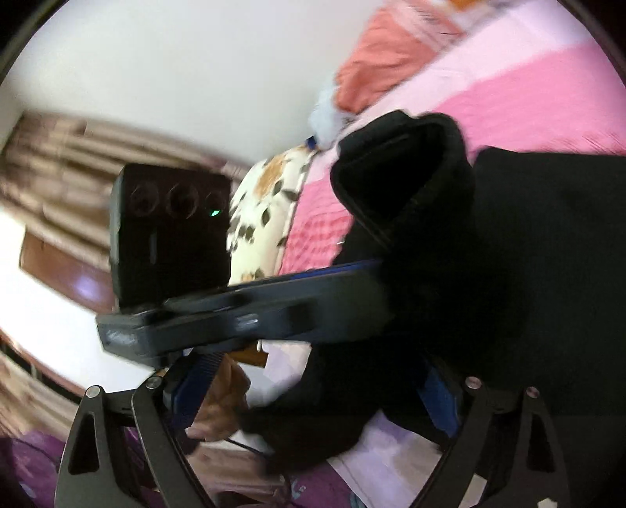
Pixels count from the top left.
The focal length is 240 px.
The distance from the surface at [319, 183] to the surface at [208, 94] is 56.4 cm.
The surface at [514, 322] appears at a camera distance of 10.3 cm.
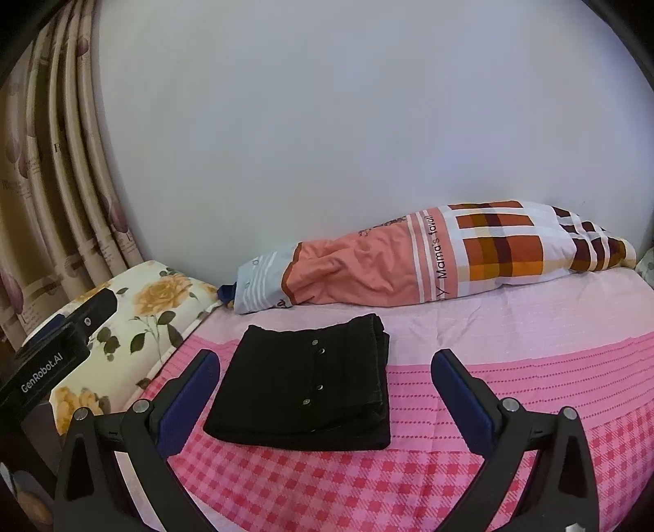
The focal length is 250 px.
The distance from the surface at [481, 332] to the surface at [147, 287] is 76.8 cm.
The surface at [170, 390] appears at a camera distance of 7.3 cm.
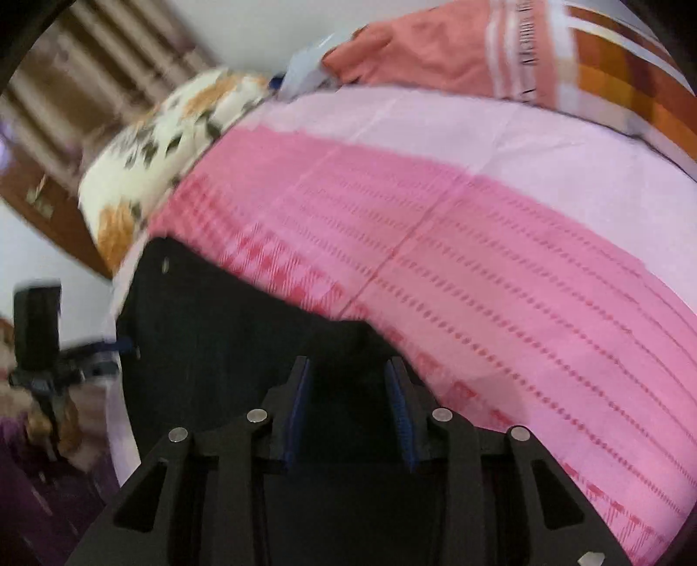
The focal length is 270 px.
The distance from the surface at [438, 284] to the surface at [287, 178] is 21.6 cm.
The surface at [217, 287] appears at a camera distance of 20.2 cm.
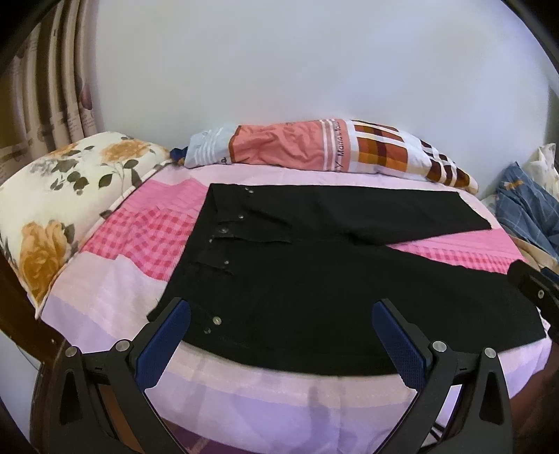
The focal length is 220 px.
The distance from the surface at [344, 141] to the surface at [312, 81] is 23.8 cm.
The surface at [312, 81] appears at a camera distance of 56.1 cm.
